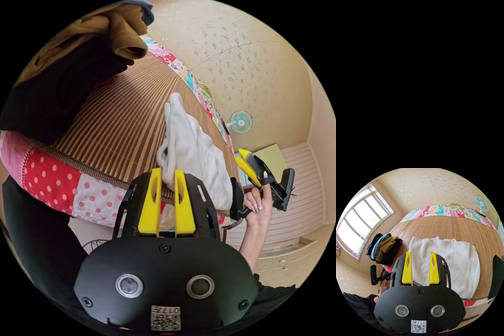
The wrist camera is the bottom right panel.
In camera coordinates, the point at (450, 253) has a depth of 29 cm.
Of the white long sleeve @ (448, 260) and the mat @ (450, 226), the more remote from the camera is the mat.
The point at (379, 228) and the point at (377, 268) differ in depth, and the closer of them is the point at (379, 228).
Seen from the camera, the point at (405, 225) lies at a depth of 79 cm.
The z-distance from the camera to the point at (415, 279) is 30 cm.
